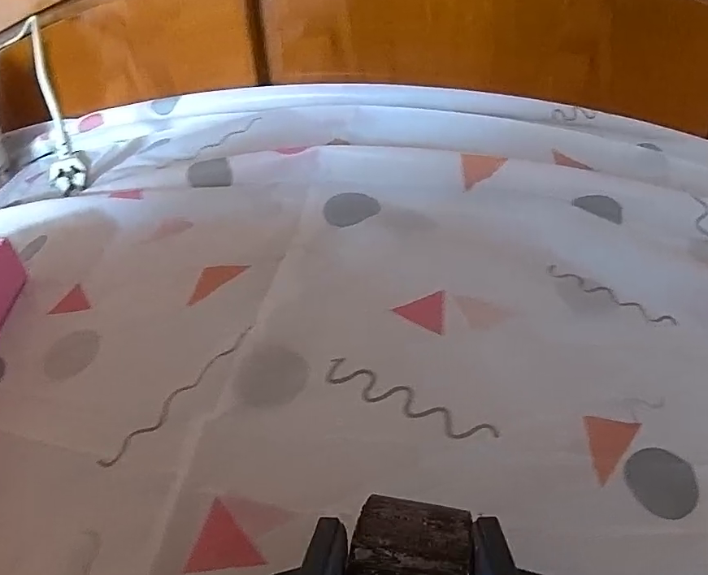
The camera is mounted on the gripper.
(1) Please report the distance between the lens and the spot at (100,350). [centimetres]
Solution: 21.0
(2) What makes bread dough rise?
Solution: Yeast
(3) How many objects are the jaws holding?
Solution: The jaws are holding one object.
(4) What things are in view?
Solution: In view are a dark brown chunk in a black gripper, a patterned cloth, a white cable with a connector, part of a pink object and a wooden surface.
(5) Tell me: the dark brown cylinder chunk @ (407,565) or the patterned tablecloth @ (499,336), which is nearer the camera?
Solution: dark brown cylinder chunk
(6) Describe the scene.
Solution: A gripper holds a dark brown, rough-looking chunk above a pale cloth printed with triangles, round spots and squiggles. Behind the cloth is a glossy orange-brown wooden surface, with a white cable and connector at the left. Part of something pink shows at the left edge.
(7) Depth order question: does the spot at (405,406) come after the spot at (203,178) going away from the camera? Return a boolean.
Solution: false
